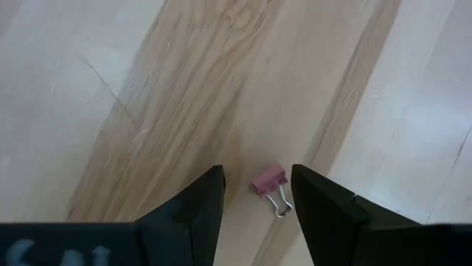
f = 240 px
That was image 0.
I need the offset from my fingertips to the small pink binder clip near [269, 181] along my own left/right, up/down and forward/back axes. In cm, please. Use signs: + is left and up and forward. -0.5, -0.3, +0.1
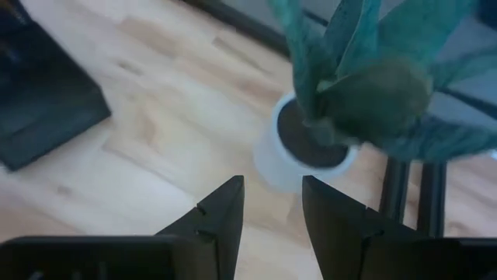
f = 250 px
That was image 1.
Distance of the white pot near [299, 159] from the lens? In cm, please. 23.8
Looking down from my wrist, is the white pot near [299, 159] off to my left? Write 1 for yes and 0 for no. 0
